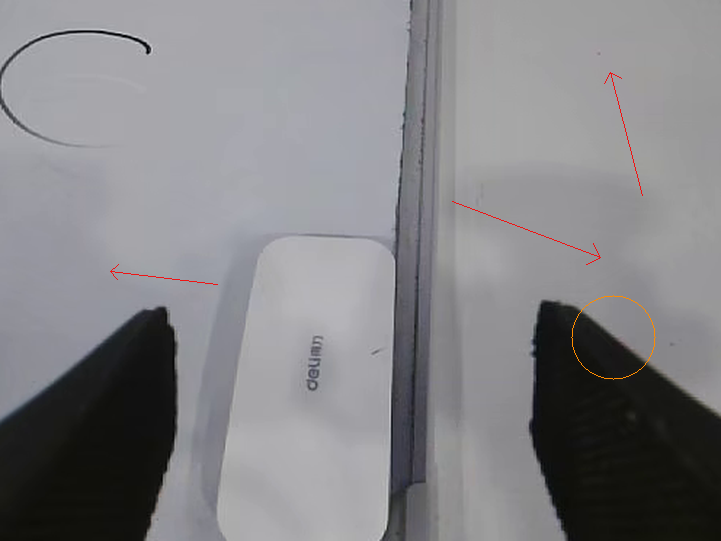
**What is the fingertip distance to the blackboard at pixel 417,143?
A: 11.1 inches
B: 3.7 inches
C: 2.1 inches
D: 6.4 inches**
A

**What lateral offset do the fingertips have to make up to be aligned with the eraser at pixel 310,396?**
left 0.6 inches

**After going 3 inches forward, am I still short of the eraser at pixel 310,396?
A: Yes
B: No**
A

